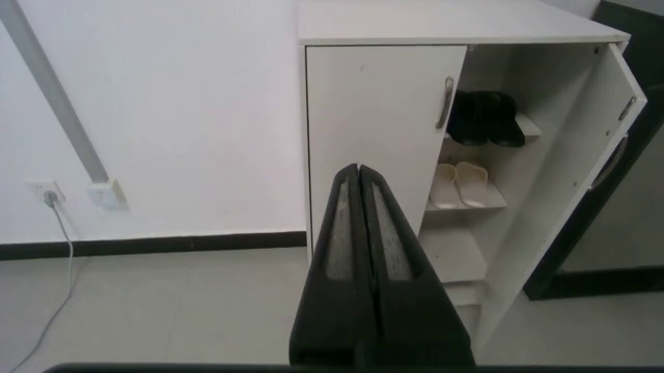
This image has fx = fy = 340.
Prompt: Estimate depth: point (260,359).
Response: 81.9 cm.

Prompt: Estimate depth: point (38,194).
Response: 89.4 cm.

Prompt: Estimate depth: point (249,302).
Response: 94.9 cm.

Prompt: Estimate depth: point (449,104).
Response: 52.3 cm.

Prompt: Estimate depth: point (148,241).
Response: 102.3 cm.

Prompt: Estimate depth: point (260,237).
Response: 104.9 cm.

Prompt: Guess how far point (85,182) is from the lens.
Response: 87.9 cm.

